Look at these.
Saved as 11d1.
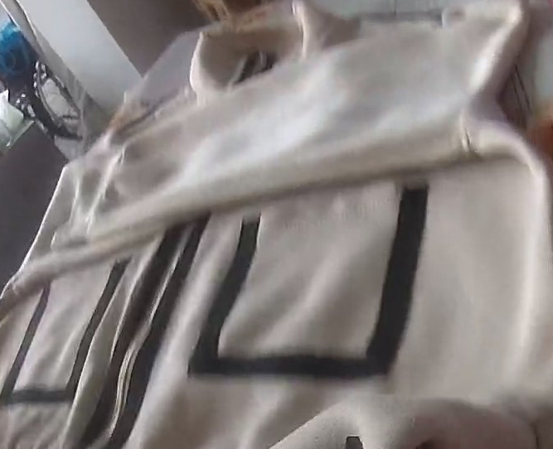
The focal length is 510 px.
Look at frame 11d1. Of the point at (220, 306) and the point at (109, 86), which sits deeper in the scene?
the point at (109, 86)
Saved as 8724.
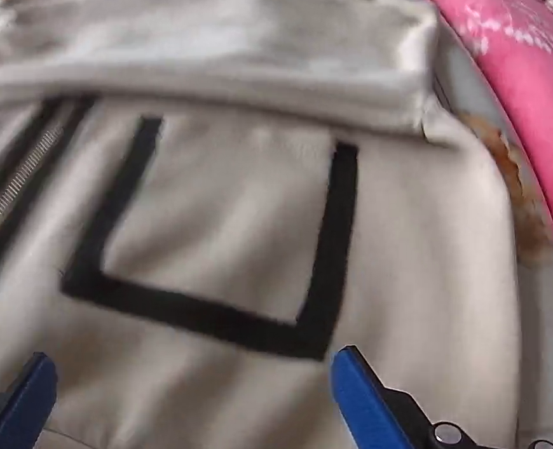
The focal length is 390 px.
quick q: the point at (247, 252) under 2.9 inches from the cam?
no
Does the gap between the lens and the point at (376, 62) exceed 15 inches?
no
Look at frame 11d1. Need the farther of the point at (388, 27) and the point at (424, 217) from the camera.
the point at (388, 27)
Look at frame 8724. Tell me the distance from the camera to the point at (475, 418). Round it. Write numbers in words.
five inches
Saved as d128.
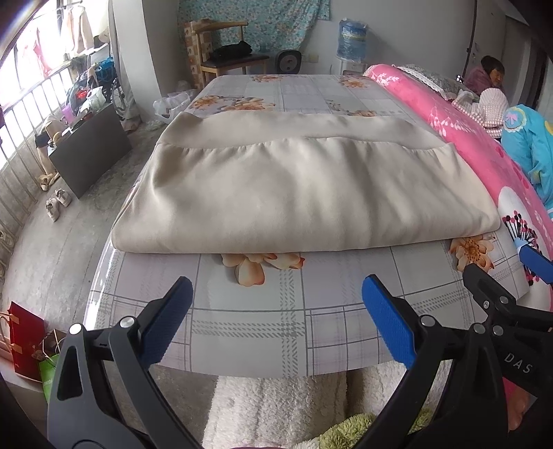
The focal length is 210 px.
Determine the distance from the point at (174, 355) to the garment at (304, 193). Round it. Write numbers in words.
eight inches
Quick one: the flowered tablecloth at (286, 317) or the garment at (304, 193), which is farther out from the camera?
the garment
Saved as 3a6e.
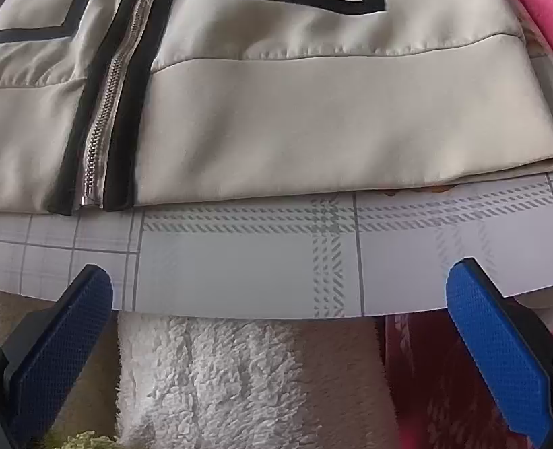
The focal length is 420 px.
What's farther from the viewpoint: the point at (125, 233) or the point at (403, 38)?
the point at (403, 38)
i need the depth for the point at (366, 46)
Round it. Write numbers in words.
nine inches
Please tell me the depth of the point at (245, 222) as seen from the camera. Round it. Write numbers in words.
eight inches
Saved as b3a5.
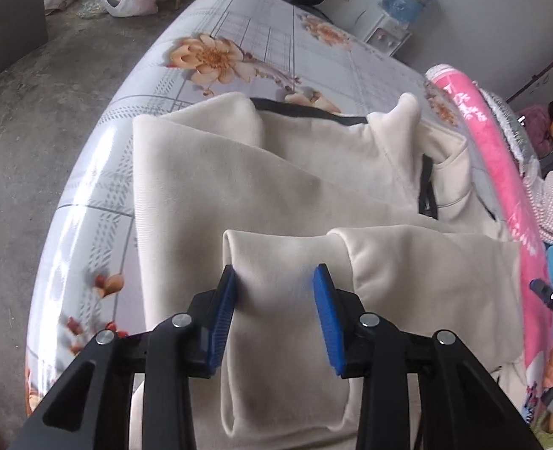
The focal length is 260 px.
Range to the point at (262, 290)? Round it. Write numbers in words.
five inches
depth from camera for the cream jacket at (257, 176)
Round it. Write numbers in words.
six inches
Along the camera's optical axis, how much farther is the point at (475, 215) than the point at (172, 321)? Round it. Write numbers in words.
nine inches
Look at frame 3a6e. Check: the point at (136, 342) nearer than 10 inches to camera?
yes
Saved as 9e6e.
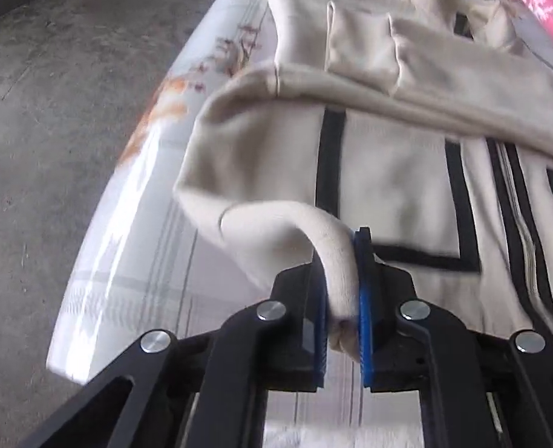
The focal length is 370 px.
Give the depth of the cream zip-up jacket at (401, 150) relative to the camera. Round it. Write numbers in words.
eleven inches
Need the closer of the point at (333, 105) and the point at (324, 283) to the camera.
the point at (324, 283)
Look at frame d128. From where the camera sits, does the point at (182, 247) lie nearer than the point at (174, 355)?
no
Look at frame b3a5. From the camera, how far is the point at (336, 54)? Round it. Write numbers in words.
twelve inches
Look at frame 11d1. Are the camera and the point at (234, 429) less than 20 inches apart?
yes
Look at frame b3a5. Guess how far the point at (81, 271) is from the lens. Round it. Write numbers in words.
four inches
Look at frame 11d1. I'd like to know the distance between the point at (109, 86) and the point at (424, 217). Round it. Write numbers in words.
seventy-eight inches
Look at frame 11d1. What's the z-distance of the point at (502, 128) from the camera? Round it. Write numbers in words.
ten inches
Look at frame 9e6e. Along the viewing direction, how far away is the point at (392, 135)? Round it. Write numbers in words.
eleven inches
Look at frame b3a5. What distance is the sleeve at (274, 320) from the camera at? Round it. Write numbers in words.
five inches
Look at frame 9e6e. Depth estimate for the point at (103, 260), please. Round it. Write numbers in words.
eight inches
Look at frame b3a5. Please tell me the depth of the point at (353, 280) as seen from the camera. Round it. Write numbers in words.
five inches
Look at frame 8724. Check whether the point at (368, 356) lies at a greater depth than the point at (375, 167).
no
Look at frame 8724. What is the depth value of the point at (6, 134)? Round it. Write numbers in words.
eight inches
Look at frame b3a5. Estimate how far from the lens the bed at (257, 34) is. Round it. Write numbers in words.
ten inches
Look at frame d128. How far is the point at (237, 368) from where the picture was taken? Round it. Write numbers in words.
six inches
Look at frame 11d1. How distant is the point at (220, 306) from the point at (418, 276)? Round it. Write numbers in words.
five inches
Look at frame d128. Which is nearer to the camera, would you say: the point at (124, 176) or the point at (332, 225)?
the point at (332, 225)
